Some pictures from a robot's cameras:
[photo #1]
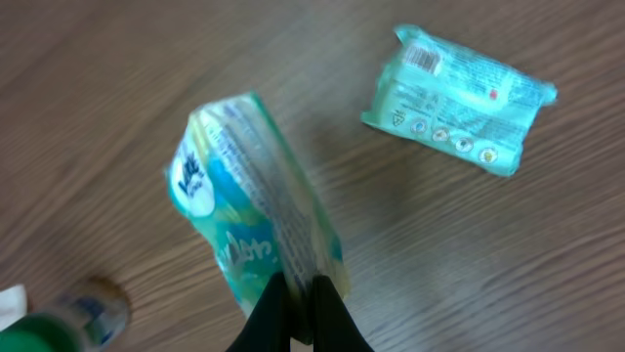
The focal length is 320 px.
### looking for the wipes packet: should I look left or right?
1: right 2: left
1

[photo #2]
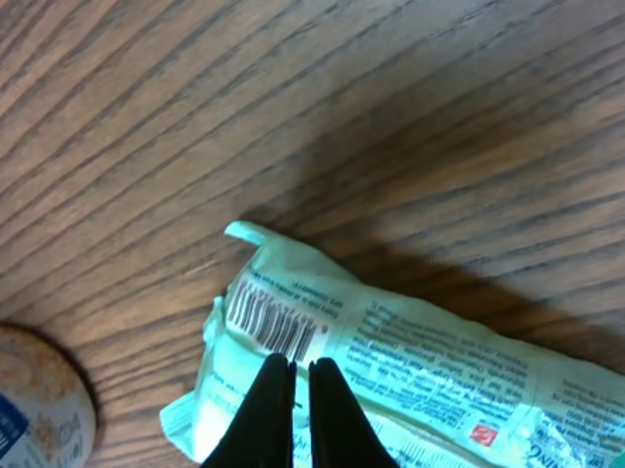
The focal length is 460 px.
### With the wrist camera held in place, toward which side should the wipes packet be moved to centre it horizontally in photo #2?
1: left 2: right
1

